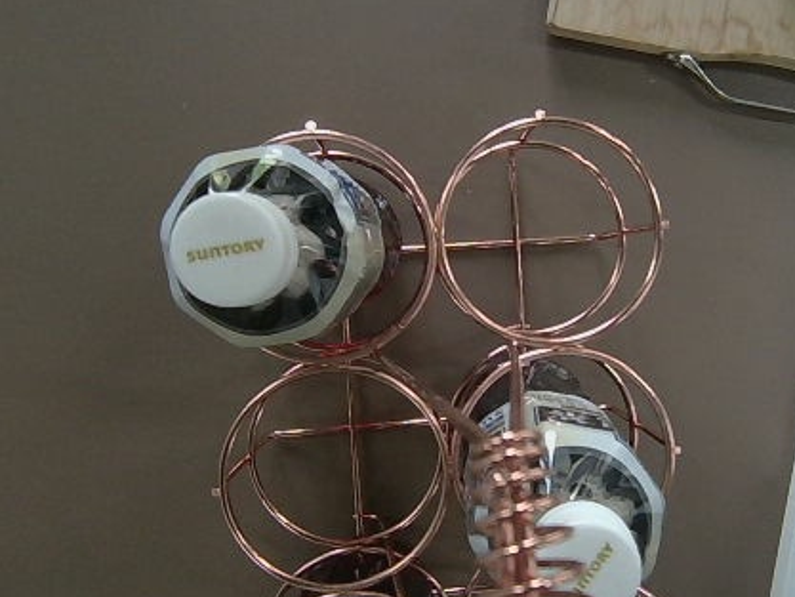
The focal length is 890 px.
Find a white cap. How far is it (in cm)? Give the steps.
Pixel: (233, 245)
Endpoints: (170, 248), (298, 248)
Apparent span = 298 - 170 = 128 px
Physical span ≈ 3.4 cm
Depth = focal length × physical span / apparent span = 890 × 3.4 / 128 = 23.6 cm
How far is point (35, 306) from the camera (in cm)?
43.3
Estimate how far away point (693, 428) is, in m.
0.467
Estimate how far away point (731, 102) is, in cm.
45.3
